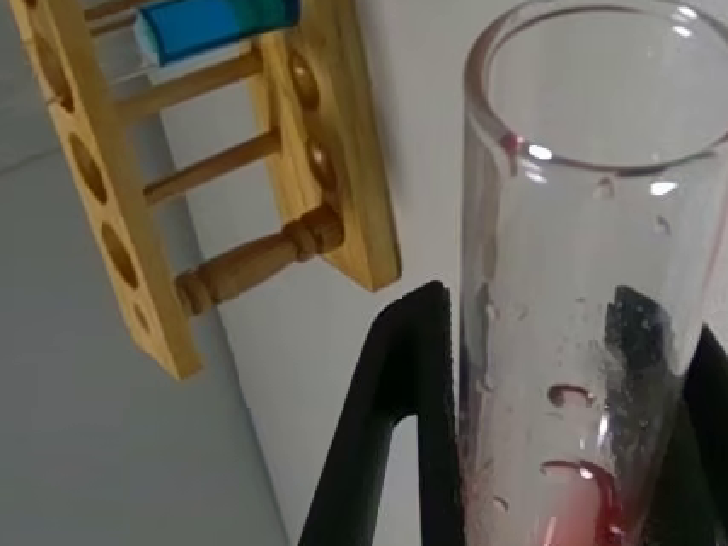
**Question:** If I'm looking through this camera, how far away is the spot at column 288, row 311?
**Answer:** 51.9cm

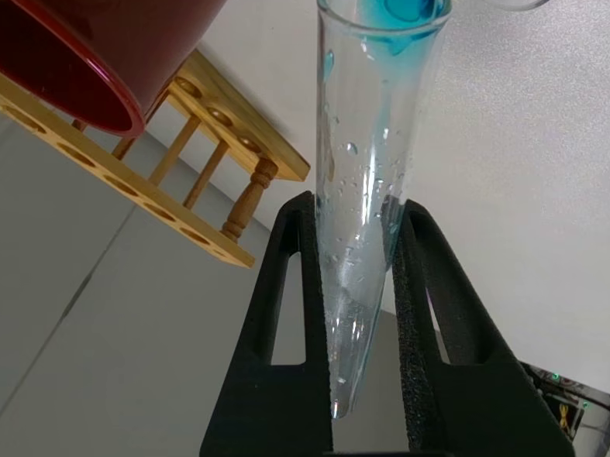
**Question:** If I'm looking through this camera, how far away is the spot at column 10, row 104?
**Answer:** 23.3cm

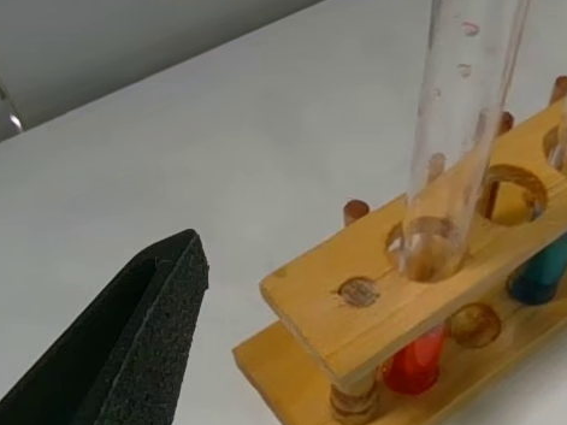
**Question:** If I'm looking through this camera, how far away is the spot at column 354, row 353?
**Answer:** 18.9cm

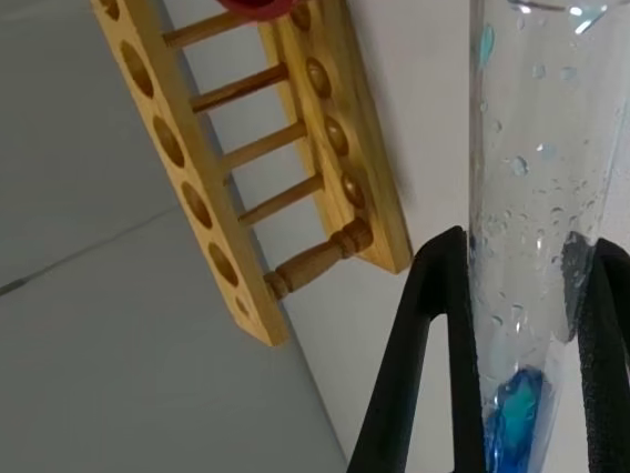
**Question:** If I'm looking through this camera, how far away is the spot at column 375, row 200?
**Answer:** 34.7cm

